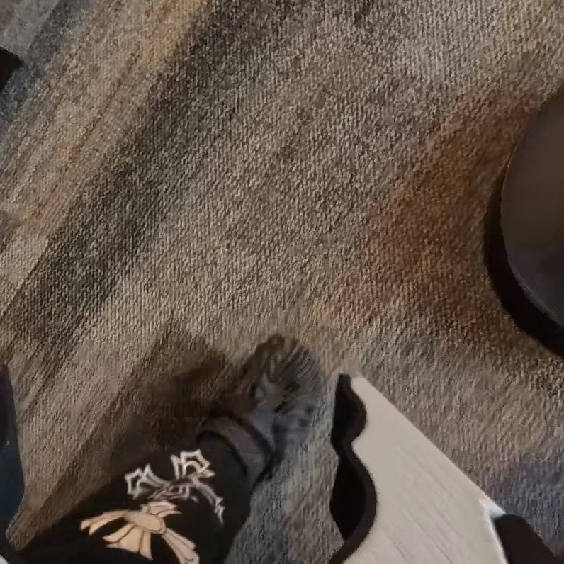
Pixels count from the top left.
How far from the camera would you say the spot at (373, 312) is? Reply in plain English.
I'd estimate 83.1cm.
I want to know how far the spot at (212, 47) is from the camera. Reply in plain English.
101.5cm, roughly.
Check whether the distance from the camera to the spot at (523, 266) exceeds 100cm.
No
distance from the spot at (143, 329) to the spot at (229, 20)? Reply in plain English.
Close to 50.0cm.
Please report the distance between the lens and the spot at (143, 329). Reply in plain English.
Estimated at 86.4cm.
